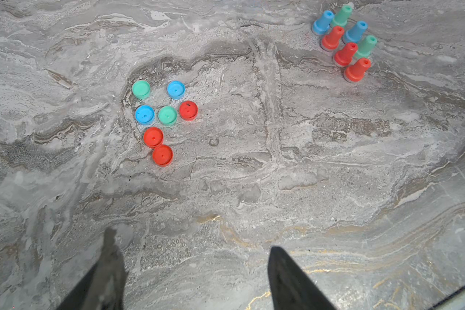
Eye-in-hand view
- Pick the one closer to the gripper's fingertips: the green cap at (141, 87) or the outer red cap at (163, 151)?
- The outer red cap
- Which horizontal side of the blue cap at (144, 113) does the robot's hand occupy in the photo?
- Right
